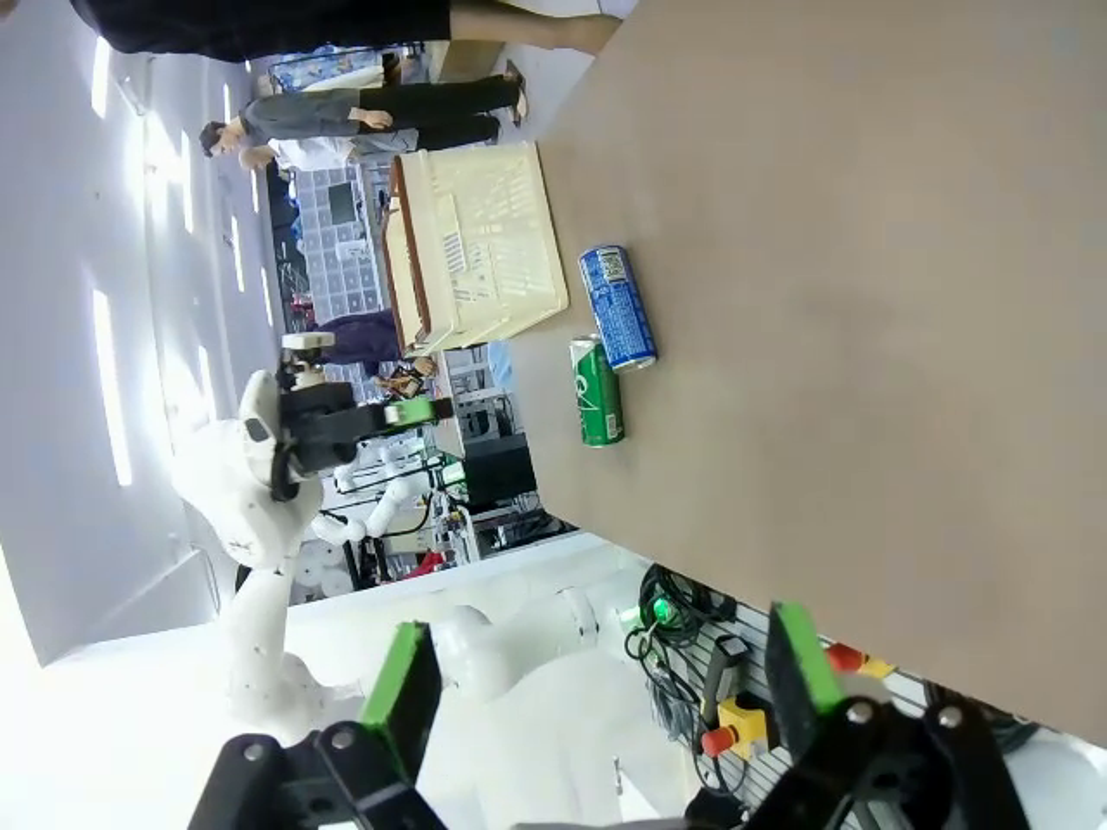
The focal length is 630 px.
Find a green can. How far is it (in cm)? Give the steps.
Location: (582, 346)
Endpoints: (589, 336), (604, 446)
Apparent size = √((604 - 589)² + (446 - 336)²) = 111 px
Physical size ≈ 13.1 cm
Depth = focal length × physical size / apparent size = 630 × 13.1 / 111 = 74.4 cm
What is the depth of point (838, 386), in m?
0.39
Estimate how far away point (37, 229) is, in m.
2.03
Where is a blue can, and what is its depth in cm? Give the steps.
Location: (606, 267)
Endpoints: (593, 315), (640, 301)
Apparent size = √((640 - 593)² + (315 - 301)²) = 49 px
Physical size ≈ 5.0 cm
Depth = focal length × physical size / apparent size = 630 × 5.0 / 49 = 64.3 cm
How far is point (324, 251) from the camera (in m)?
5.77
